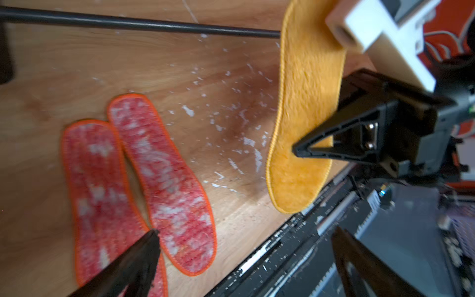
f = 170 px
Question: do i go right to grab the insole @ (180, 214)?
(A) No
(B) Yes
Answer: (A)

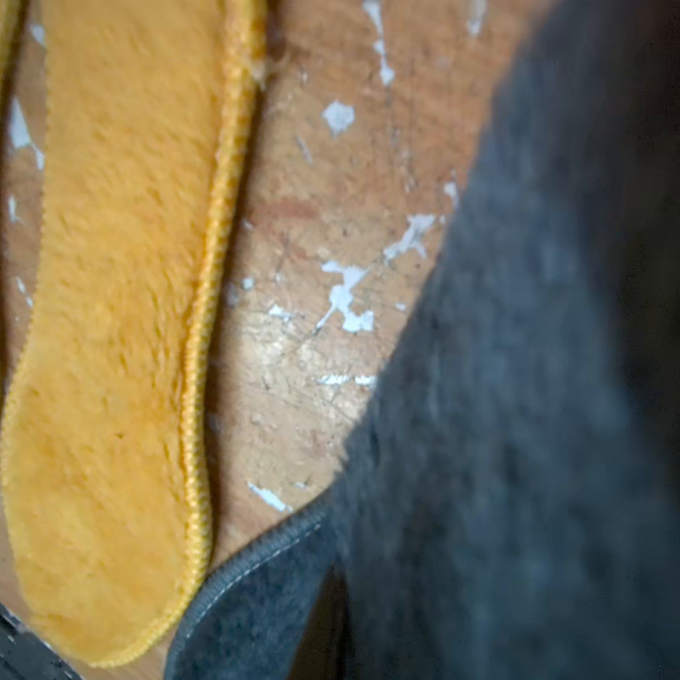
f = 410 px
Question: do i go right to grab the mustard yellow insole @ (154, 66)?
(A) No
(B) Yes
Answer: (A)

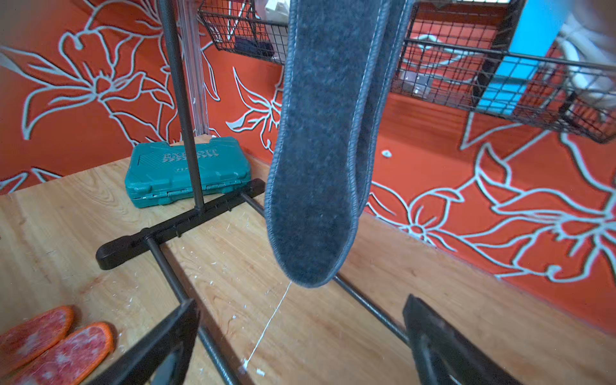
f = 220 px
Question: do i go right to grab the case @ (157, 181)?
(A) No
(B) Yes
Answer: (A)

